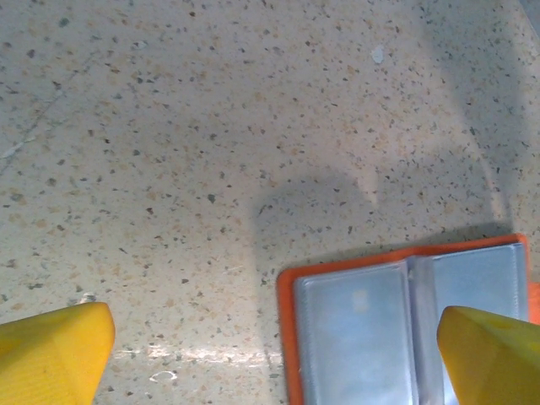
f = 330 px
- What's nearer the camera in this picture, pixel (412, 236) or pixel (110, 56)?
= pixel (110, 56)
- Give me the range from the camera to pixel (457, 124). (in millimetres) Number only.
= 189
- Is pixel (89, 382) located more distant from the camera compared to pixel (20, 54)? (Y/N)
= N
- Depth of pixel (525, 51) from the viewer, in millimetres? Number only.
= 201
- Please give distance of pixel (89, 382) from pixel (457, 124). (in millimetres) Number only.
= 209
